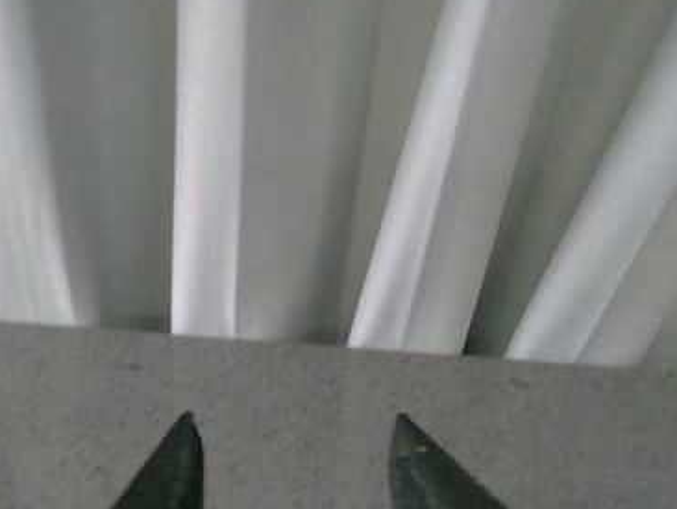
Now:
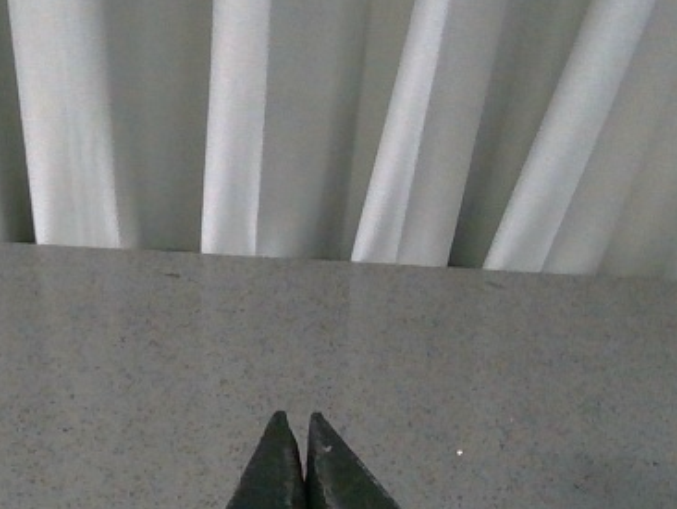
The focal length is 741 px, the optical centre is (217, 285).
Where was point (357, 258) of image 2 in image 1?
[355, 344]
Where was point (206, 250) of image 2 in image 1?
[175, 332]
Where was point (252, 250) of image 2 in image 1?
[230, 335]
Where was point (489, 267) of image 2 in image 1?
[512, 357]
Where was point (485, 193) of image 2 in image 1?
[510, 272]
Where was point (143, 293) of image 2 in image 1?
[96, 394]
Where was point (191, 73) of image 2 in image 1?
[154, 130]
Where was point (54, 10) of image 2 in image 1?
out of view
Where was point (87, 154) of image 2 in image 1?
[31, 226]
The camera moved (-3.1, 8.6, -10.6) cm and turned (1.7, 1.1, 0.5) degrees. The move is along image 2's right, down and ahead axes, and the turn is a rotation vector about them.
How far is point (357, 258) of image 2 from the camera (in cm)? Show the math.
In image 1: (355, 344)
Lens distortion: small
Without the rotation = (355, 344) rotated by (-1.7, -1.1, -0.5) degrees = (341, 365)
Disparity in y = 365 − 258 = 107 px
Pixels from centre = 365 − 285 = 80 px
Depth = (focal length × move down − pixels from centre × move ahead) ÷ disparity = (741 × 8.6 − 80 × (-10.6)) ÷ 107 = (6372.6 − (-848)) ÷ 107 = 7220.6 ÷ 107 = 67.5 cm
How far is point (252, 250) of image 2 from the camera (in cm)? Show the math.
In image 1: (230, 335)
Lens distortion: small
Without the rotation = (230, 335) rotated by (-1.7, -1.1, -0.5) degrees = (216, 357)
Disparity in y = 357 − 250 = 107 px
Pixels from centre = 357 − 285 = 72 px
Depth = (focal length × move down − pixels from centre × move ahead) ÷ disparity = (741 × 8.6 − 72 × (-10.6)) ÷ 107 = (6372.6 − (-763.2)) ÷ 107 = 7135.8 ÷ 107 = 66.7 cm
